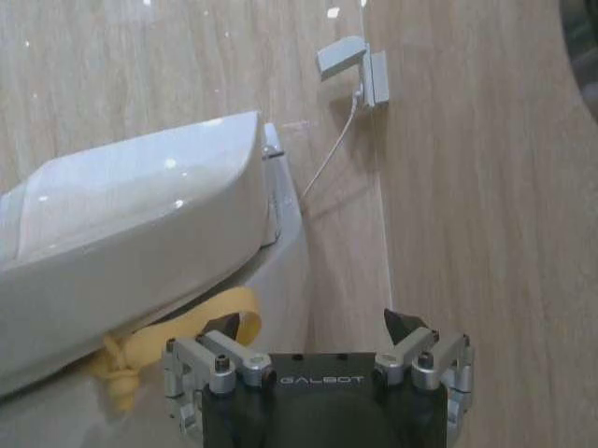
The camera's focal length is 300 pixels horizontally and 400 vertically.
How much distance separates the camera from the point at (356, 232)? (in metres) approx. 0.720 m
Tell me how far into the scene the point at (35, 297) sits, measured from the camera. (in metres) approx. 0.164 m
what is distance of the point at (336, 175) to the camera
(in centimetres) approx. 71.5 cm
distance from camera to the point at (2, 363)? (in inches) approx. 6.3 in
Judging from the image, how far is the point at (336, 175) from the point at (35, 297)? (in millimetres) approx. 610 mm
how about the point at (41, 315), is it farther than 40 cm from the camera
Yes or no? no
